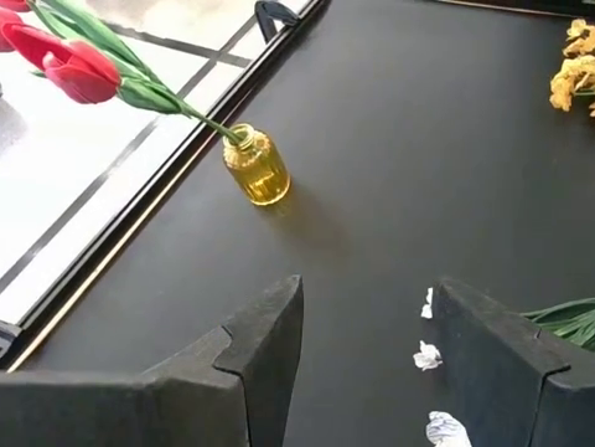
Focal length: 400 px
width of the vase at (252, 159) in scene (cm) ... 6
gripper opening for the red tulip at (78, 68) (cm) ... 2
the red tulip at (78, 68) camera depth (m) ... 0.21
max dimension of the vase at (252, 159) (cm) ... 10
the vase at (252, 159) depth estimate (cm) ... 44
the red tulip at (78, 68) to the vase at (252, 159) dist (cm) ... 24
